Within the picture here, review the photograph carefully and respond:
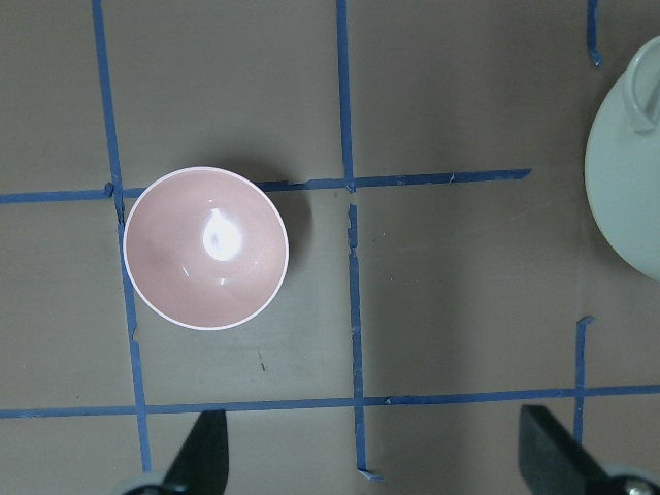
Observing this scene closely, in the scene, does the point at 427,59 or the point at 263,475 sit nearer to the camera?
the point at 427,59

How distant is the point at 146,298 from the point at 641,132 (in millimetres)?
493

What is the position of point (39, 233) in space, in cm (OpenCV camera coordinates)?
(-31.1, -1.4, 50.1)

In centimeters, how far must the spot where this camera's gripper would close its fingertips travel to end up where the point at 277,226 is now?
31.1

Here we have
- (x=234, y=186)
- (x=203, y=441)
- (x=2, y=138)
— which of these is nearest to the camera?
(x=203, y=441)

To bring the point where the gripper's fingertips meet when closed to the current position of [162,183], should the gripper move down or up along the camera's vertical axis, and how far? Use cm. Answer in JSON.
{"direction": "up", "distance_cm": 11.6}

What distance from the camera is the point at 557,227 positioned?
0.494m

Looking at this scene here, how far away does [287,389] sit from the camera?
522 millimetres

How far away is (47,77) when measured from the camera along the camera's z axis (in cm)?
47.8

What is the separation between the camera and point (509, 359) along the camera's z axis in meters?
0.514

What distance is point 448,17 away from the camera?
18.35 inches

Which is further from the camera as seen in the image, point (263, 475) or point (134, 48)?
point (263, 475)

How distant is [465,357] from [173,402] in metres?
0.323

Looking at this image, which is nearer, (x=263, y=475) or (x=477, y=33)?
(x=477, y=33)

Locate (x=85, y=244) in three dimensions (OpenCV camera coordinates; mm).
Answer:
(-263, -2, 502)

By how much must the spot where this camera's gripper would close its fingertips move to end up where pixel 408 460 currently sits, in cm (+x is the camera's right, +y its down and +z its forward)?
(7.1, 18.1, 37.2)

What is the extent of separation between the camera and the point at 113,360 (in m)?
0.520

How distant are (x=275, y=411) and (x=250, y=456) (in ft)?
0.200

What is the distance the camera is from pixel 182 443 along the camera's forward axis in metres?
0.533

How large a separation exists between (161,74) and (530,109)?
0.371 metres

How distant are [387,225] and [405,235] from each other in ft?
0.073

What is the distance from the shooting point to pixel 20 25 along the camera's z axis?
18.55 inches

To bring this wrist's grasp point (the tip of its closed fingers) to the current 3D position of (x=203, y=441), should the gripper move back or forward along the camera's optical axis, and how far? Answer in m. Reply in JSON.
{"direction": "back", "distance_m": 0.036}

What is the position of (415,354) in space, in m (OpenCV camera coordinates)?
(0.087, 0.116, 0.515)

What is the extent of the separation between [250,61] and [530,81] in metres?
0.280

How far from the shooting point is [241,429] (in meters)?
0.530

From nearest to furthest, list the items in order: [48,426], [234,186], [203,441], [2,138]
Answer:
[203,441] < [234,186] < [2,138] < [48,426]
